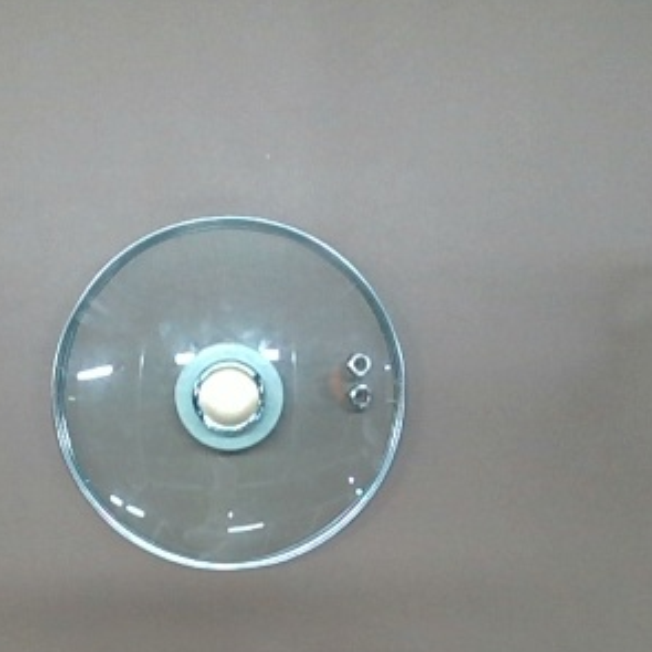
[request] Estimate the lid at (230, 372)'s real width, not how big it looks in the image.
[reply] 23.9 centimetres
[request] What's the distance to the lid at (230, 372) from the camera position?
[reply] 54.4 centimetres
